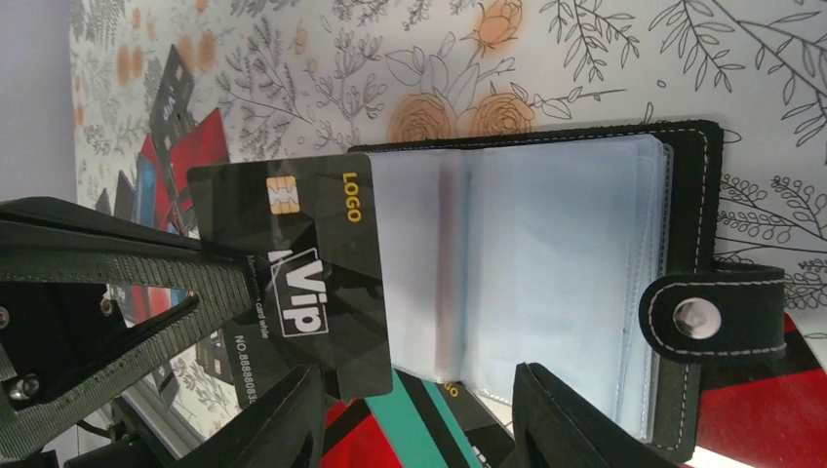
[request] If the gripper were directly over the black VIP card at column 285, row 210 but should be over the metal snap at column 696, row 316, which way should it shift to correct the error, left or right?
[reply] Right.
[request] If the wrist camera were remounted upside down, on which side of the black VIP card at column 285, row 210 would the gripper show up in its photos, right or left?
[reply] Left.
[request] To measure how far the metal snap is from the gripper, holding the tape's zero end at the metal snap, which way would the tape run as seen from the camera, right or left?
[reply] Left.
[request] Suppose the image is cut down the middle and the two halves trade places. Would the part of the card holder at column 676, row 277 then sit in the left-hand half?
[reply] Yes.
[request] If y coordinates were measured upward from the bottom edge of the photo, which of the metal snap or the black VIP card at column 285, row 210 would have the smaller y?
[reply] The metal snap.
